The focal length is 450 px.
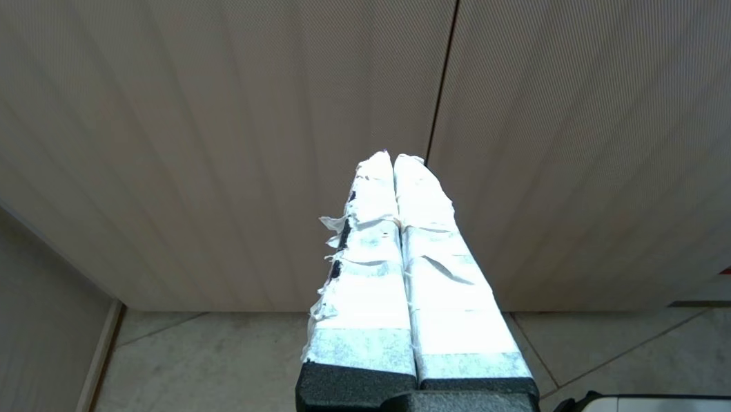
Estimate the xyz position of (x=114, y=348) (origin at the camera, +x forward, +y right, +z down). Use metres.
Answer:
(0.721, -0.409, 0.232)

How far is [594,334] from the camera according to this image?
0.750 metres

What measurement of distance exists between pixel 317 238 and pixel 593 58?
0.321 m

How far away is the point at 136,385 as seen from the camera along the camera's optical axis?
27.19 inches

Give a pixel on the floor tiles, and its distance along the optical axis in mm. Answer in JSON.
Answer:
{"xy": [222, 365], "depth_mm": 712}

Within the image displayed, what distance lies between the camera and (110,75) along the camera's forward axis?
0.305 meters

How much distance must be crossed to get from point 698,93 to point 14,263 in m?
0.705

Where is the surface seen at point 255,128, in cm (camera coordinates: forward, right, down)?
(35.0, -8.7, -6.1)

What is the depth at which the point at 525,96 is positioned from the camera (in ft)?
1.072

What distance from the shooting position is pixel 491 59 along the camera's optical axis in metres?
0.298

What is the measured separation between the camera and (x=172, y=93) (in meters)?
0.319

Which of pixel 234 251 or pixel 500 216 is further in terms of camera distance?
pixel 234 251

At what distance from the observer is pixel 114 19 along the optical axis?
0.268m

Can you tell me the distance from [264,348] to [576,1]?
0.651m

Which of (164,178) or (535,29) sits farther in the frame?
(164,178)

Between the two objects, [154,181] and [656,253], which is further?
[656,253]

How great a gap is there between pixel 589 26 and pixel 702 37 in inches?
3.02

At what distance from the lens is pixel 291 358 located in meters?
0.722
